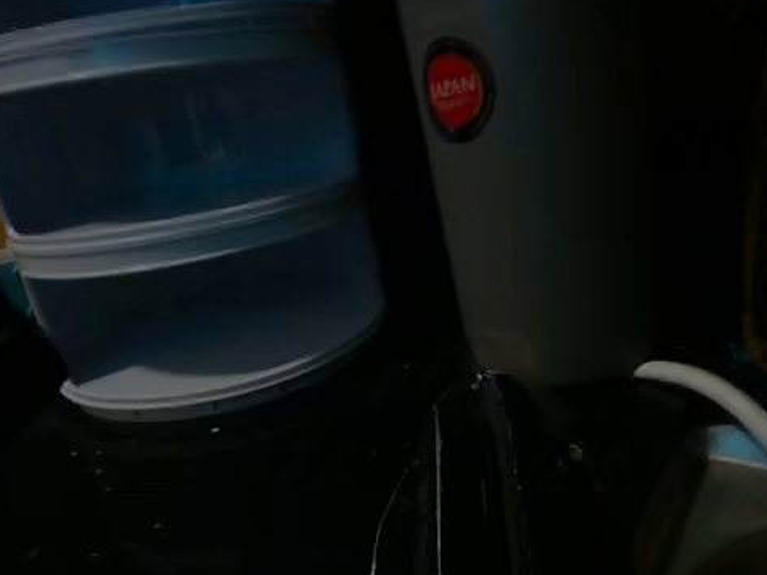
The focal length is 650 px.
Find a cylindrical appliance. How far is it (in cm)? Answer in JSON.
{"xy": [521, 21], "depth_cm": 28.1}
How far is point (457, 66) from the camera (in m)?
0.299
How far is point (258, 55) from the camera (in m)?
0.339
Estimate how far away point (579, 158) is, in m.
0.300
